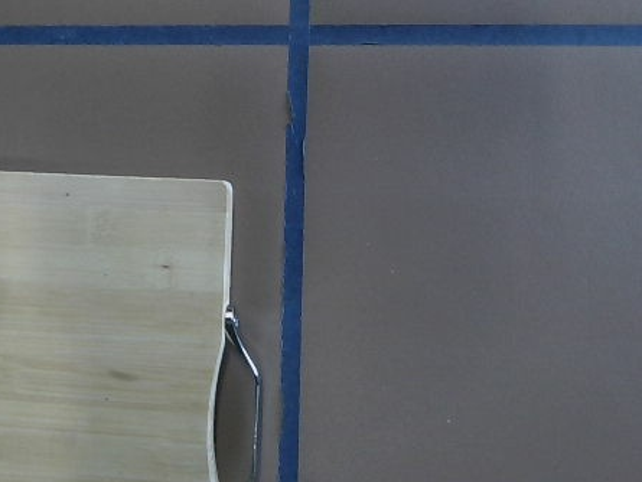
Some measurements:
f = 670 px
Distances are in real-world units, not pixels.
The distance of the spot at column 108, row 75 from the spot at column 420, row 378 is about 22.2 cm.
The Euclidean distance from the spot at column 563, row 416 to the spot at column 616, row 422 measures 2.6 cm.
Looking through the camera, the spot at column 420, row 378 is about 34.2 cm away.
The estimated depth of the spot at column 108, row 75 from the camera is 33.7 cm.
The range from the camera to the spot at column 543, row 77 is 33.0 cm.
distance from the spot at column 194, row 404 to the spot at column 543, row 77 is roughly 23.6 cm
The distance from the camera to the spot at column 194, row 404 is 33.3 cm.
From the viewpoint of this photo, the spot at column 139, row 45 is 33.5 cm away.
